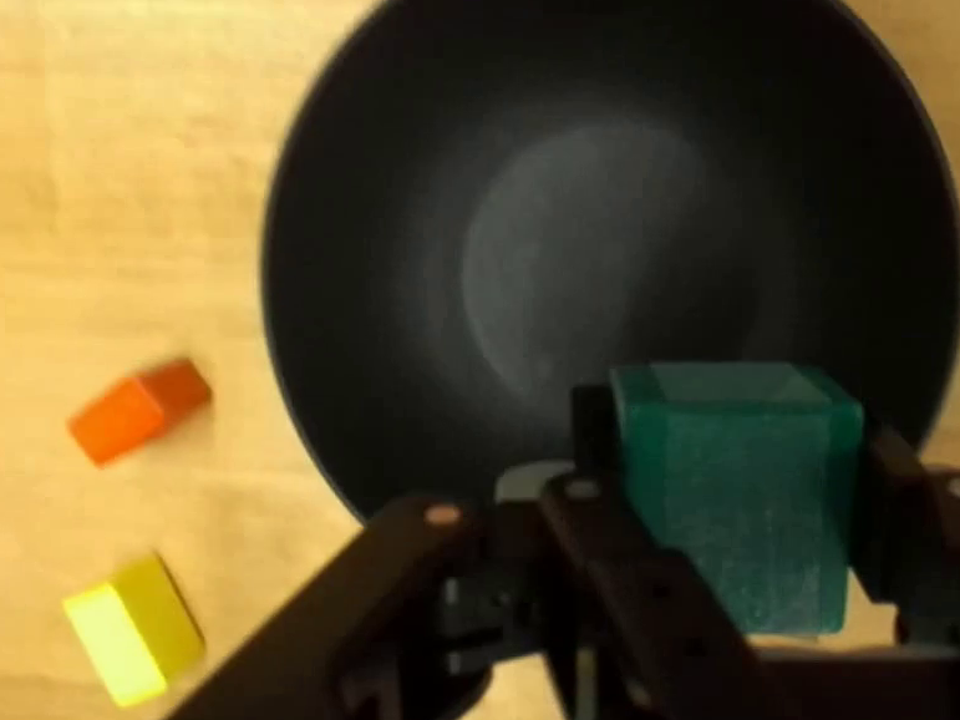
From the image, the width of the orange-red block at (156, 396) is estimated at 19 mm.
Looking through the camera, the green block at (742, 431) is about 137 mm away.
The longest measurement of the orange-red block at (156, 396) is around 41 mm.
